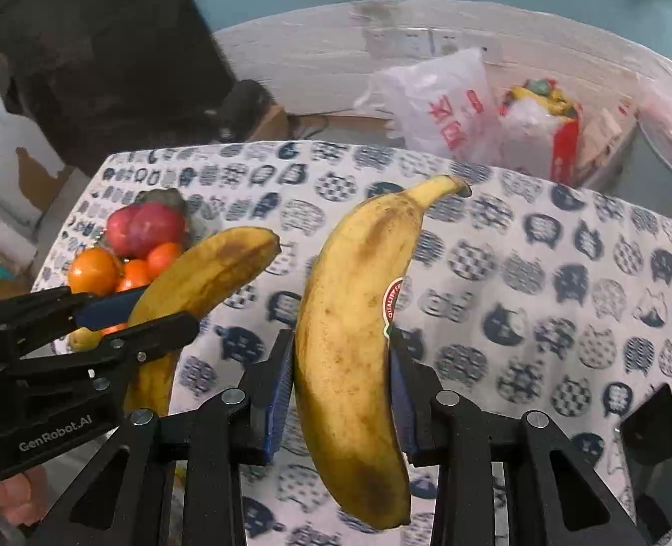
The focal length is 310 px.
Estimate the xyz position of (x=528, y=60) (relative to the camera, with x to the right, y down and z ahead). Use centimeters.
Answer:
(44.1, -48.2, 47.4)

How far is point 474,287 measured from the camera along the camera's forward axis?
0.236 m

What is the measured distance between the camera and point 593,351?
18.3cm

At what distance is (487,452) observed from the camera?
5.6 centimetres

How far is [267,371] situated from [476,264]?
0.208m

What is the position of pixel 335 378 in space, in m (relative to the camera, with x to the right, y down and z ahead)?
(0.000, 0.034, 0.095)

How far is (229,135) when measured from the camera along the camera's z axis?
2.712 feet

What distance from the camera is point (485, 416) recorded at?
0.071 meters

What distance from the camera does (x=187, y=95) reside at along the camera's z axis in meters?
0.750

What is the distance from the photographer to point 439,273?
25.0cm

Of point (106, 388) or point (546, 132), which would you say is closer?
point (106, 388)

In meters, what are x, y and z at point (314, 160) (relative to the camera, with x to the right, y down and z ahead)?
(-0.023, -0.121, 0.318)

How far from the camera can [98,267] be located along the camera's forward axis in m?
0.259

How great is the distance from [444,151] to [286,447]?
0.635 m

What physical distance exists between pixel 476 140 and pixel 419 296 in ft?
1.813

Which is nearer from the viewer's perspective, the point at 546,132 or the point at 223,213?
the point at 223,213

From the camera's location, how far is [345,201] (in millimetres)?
295

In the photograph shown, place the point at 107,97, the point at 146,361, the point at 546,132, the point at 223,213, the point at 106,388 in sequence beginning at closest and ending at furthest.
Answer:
1. the point at 106,388
2. the point at 146,361
3. the point at 223,213
4. the point at 546,132
5. the point at 107,97

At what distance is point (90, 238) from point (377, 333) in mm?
605

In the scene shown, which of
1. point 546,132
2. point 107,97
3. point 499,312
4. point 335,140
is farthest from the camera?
point 335,140

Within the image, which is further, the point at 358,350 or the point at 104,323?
the point at 104,323

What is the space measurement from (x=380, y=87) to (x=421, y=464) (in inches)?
28.38
